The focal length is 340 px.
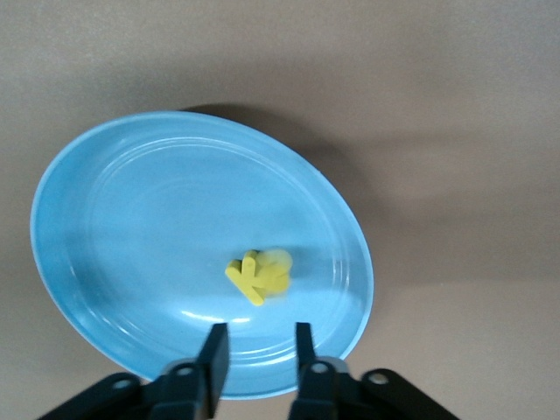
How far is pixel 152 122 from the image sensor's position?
162mm

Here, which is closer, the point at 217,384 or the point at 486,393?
the point at 217,384

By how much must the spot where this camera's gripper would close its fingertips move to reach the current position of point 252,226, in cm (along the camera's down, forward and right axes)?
(-5.5, 3.0, -0.7)

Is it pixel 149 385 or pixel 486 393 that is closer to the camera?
pixel 149 385

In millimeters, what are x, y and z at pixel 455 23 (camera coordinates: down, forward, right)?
(-81, 144, 74)

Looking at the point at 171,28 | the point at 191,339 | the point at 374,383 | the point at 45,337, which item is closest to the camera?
the point at 374,383

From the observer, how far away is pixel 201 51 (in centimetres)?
16.0

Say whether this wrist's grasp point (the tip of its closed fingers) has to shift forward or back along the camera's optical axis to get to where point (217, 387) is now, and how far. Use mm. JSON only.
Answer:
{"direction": "back", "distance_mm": 29}

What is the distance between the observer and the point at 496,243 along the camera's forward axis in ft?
0.613

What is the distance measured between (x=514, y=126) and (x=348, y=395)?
143 mm

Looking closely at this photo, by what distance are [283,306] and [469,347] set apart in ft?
0.414

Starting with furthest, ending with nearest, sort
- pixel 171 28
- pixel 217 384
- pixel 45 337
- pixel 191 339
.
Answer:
1. pixel 45 337
2. pixel 191 339
3. pixel 171 28
4. pixel 217 384

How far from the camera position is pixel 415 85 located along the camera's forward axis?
0.156 meters

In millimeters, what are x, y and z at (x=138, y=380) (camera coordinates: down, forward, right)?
(55, 112, -48)

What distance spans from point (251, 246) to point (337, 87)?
9.9cm

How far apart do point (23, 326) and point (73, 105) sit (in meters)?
0.194

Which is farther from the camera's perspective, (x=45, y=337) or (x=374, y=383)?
(x=45, y=337)

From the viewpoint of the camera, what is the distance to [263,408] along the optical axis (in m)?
0.275

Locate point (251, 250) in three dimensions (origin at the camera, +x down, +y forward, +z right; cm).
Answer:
(2.2, 20.2, -1.9)

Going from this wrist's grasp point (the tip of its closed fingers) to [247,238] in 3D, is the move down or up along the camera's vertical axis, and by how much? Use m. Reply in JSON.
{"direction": "up", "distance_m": 0.048}

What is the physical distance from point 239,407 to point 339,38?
277 millimetres

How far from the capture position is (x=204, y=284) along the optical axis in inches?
8.56

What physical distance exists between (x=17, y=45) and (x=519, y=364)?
0.348 m

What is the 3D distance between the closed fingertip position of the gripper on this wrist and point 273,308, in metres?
0.055

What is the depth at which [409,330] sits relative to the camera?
0.726ft

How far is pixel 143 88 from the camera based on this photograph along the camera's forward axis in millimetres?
171

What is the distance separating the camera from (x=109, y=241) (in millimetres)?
207
